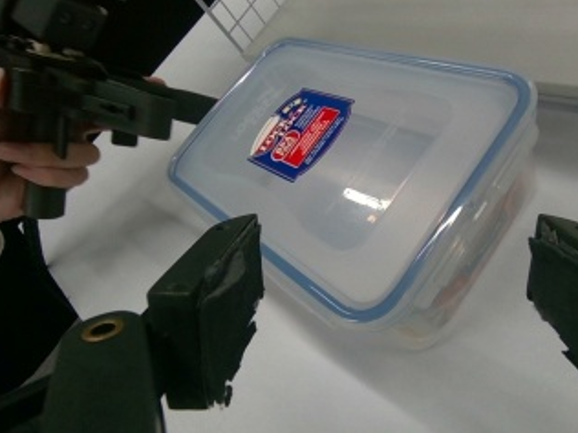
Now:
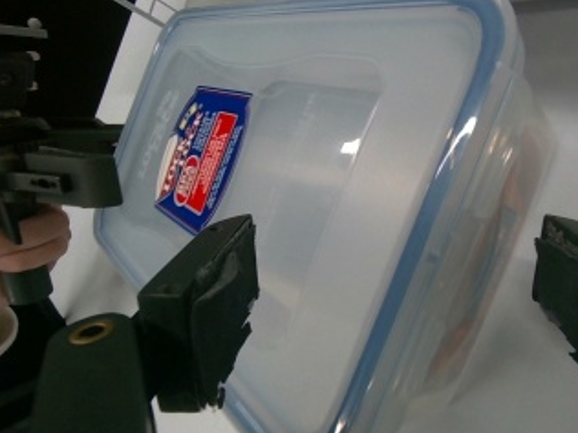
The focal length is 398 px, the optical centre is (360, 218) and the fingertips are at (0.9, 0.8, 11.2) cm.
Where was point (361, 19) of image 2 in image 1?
[442, 76]
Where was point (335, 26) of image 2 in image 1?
[424, 76]
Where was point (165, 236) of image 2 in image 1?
[256, 181]
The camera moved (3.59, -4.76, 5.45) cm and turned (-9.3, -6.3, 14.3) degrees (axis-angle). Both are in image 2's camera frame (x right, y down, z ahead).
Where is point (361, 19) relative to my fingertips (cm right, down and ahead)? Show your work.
Same point in image 1: (442, 76)
Lens distortion: small
Corrected for the turn = (442, 76) rotated by (9.3, 6.3, -14.3) degrees = (446, -30)
Shift in x = 446 - 361 = 85 px
Pixels from centre = 446 - 360 = 86 px
Depth = (focal length * move right - pixels from centre * move ahead) / shift = (398 * 3.59 - 86 * 5.45) / 85 = (1428.82 - 468.7) / 85 = 960.12 / 85 = 11.3 cm
Right of the camera = (x - centre x) * depth / focal length = (361 - 360) * 11.3 / 398 = 0.0 cm
Down from the camera = (y - centre y) * depth / focal length = (19 - 218) * 11.3 / 398 = -5.7 cm
From the fingertips = (right, down, depth) - fingertips = (0.0, -5.7, 11.3) - (0.9, 0.8, 11.2) = (-0.9, -6.5, 0.1) cm
Between the fingers? no
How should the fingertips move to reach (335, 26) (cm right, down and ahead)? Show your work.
Same point in image 1: (424, 76)
Lens distortion: small
Corrected for the turn = (424, 76) rotated by (9.3, 6.3, -14.3) degrees = (427, -24)
Shift in x = 427 - 335 = 92 px
Pixels from centre = 427 - 360 = 67 px
Depth = (focal length * move right - pixels from centre * move ahead) / shift = (398 * 3.59 - 67 * 5.45) / 92 = (1428.82 - 365.15) / 92 = 1063.67 / 92 = 11.6 cm
Right of the camera = (x - centre x) * depth / focal length = (335 - 360) * 11.6 / 398 = -0.7 cm
Down from the camera = (y - centre y) * depth / focal length = (26 - 218) * 11.6 / 398 = -5.6 cm
From the fingertips = (right, down, depth) - fingertips = (-0.7, -5.6, 11.6) - (0.9, 0.8, 11.2) = (-1.6, -6.4, 0.4) cm
Between the fingers? no
